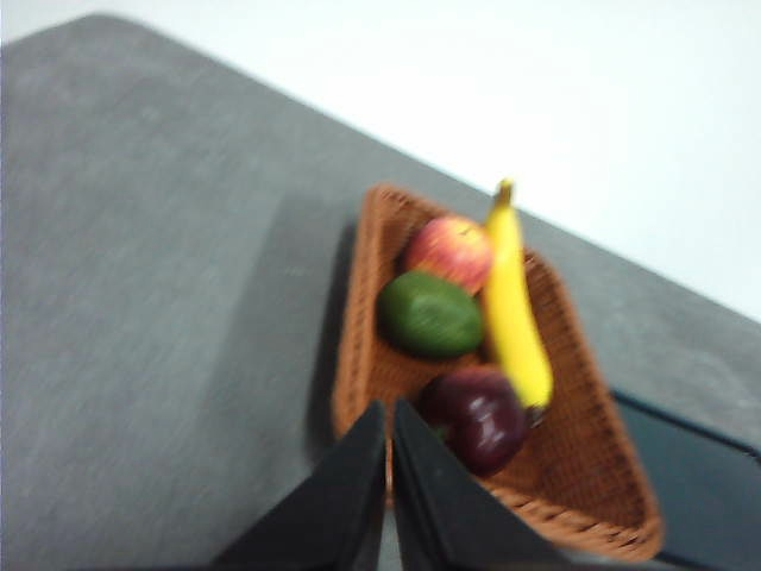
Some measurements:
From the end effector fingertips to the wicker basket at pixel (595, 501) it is 25.3 cm.
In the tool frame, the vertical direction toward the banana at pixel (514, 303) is down.
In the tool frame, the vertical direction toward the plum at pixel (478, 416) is down.
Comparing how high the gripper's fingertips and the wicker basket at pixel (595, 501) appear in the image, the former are higher.
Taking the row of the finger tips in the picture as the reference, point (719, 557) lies below it.
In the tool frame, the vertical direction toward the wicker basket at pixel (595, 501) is down.
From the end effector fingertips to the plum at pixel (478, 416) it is 18.3 cm.
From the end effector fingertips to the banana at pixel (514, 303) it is 32.2 cm.
